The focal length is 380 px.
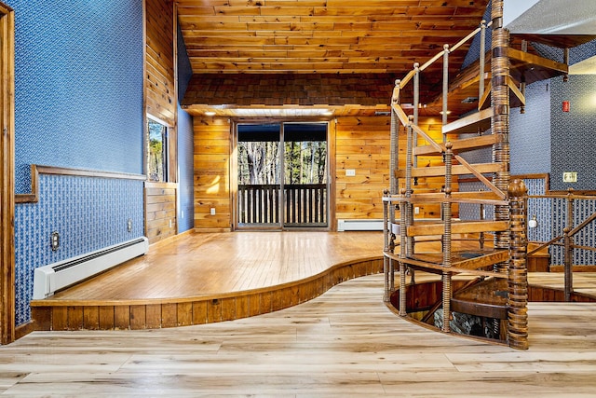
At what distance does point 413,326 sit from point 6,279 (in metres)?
2.47

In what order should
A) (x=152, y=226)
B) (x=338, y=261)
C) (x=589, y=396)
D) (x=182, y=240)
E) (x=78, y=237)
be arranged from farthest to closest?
(x=182, y=240), (x=152, y=226), (x=338, y=261), (x=78, y=237), (x=589, y=396)

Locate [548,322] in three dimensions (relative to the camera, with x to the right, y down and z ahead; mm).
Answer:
(1683, 824, 2518)

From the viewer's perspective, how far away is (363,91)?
20.0 ft

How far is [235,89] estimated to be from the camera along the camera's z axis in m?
6.14

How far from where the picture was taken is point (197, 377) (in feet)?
5.79

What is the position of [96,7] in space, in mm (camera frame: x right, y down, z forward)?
(-1747, -1654, 3252)

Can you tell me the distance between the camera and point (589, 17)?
303cm

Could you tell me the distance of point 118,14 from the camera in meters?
3.70

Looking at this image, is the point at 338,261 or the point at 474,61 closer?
the point at 338,261

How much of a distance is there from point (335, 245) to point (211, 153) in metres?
3.03

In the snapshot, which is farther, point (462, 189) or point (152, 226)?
point (462, 189)

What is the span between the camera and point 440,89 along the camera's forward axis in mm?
5961

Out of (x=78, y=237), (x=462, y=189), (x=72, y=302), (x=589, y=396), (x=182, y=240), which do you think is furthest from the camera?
(x=462, y=189)

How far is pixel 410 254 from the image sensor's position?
2.87m

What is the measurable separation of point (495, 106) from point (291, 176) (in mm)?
6433

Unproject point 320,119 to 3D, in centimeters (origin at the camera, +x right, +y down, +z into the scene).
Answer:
(41, -141, 668)

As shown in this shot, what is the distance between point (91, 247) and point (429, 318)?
3.02m

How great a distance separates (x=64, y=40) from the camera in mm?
2766

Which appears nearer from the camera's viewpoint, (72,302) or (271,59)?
(72,302)

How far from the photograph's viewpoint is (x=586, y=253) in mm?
4297

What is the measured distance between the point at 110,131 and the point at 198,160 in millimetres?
3116

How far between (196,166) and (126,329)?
4.54 meters
